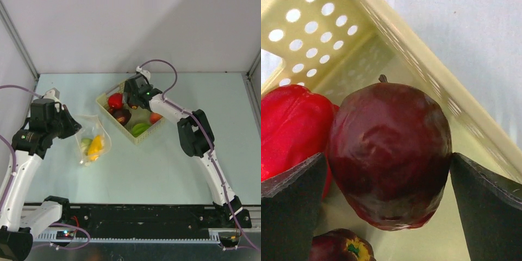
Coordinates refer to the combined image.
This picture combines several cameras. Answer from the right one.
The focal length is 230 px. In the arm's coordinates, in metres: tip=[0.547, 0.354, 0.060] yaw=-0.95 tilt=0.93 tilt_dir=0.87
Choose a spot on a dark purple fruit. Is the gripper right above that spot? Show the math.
Dark purple fruit: pixel (390, 136)
Where the gripper would land: (388, 158)
Offset right in the image ≈ 0.014 m
Offset up in the image ≈ 0.015 m
Image right, in the arm's axes = (cos(yaw), sin(yaw)) = (cos(-0.95), sin(-0.95)) = (0.582, -0.813)
Image up, in the arm's axes = (-sin(yaw), cos(yaw)) = (0.813, 0.582)
Move = offset right × image right + offset up × image up = 0.014 × (0.582, -0.813) + 0.015 × (0.813, 0.582) = (0.020, -0.003) m
Target = tip + move = (0.547, 0.354) + (0.020, -0.003) = (0.567, 0.351) m
Length of the move = √(0.020² + (-0.003)²) = 0.02022 m
Lined up (within 0.02 m)? 0.02022 ≥ 0.02, so no
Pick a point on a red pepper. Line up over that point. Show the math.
Red pepper: pixel (265, 141)
Where the gripper would land: (388, 158)
Offset right in the image ≈ -0.069 m
Offset up in the image ≈ 0.011 m
Image right, in the arm's axes = (cos(yaw), sin(yaw)) = (cos(-0.95), sin(-0.95)) = (0.582, -0.813)
Image up, in the arm's axes = (-sin(yaw), cos(yaw)) = (0.813, 0.582)
Move = offset right × image right + offset up × image up = -0.069 × (0.582, -0.813) + 0.011 × (0.813, 0.582) = (-0.031, 0.062) m
Target = tip + move = (0.547, 0.354) + (-0.031, 0.062) = (0.516, 0.416) m
Length of the move = √((-0.031)² + 0.062²) = 0.069 m
Lined up already (within 0.02 m)? 0.069 ≥ 0.02, so no
